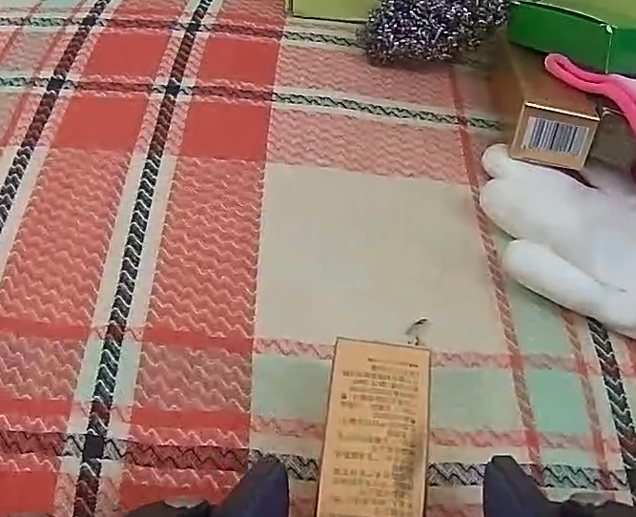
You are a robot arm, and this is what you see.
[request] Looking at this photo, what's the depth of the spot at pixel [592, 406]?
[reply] I'd say 20.3 centimeters.
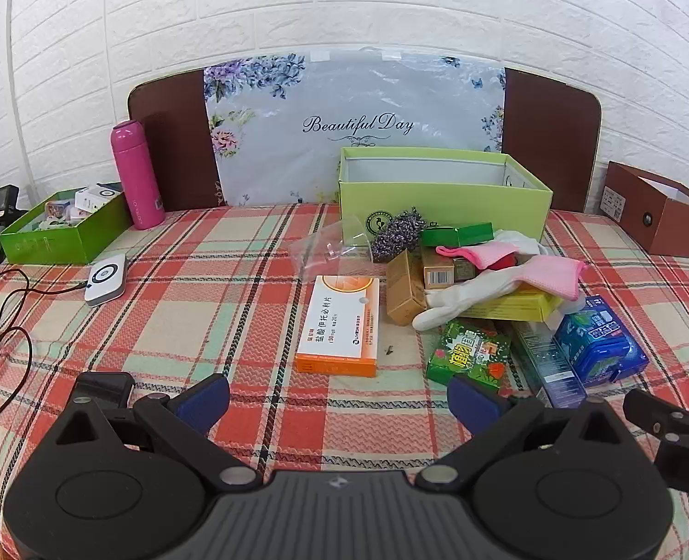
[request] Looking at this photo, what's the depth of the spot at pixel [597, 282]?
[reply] I'd say 36.9 centimeters.
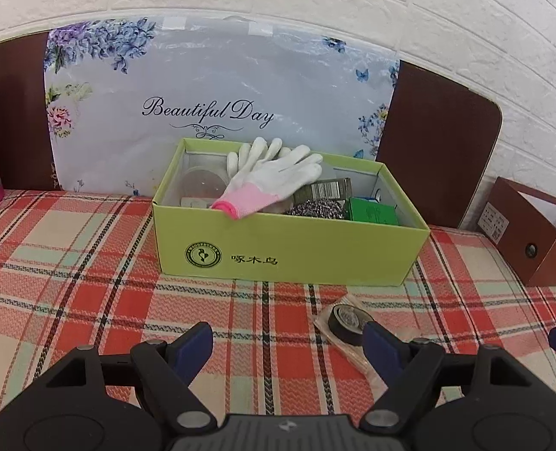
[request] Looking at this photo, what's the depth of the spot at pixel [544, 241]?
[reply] I'd say 36.4 centimeters.
